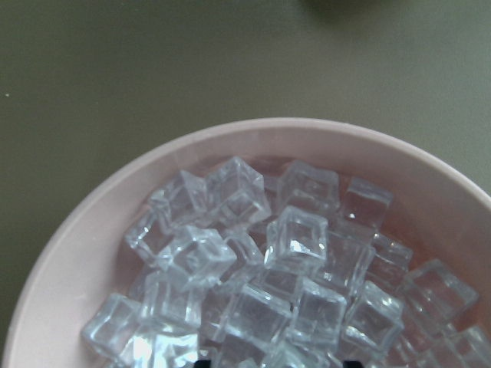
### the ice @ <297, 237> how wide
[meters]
~0.028 m

